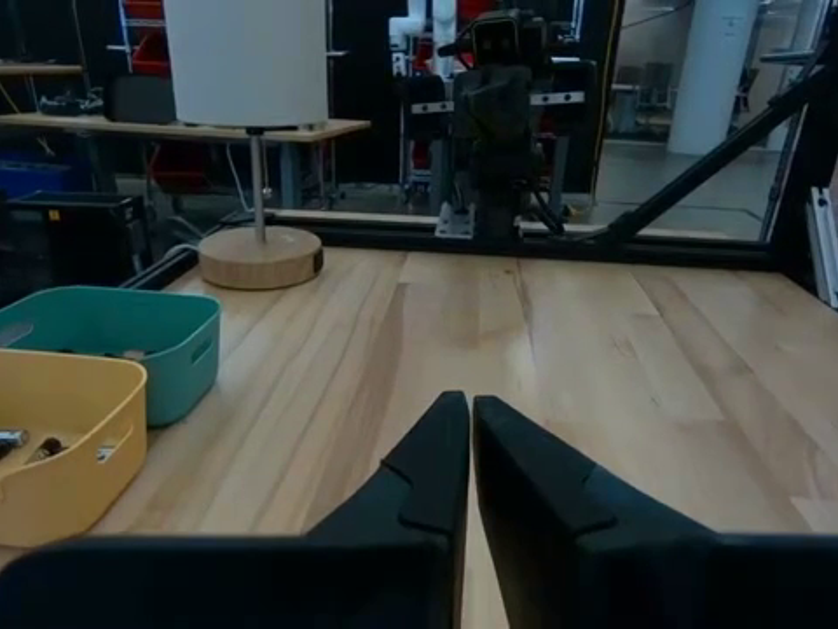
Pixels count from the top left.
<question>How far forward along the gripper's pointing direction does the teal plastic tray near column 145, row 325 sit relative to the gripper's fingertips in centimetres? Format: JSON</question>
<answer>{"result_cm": 32.1}</answer>
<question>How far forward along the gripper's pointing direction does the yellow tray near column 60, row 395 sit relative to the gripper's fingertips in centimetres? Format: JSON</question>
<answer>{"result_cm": 21.9}</answer>
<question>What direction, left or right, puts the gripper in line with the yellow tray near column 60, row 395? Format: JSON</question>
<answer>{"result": "left"}</answer>
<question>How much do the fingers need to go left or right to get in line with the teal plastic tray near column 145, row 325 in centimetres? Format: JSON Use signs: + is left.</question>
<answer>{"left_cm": 22.6}</answer>
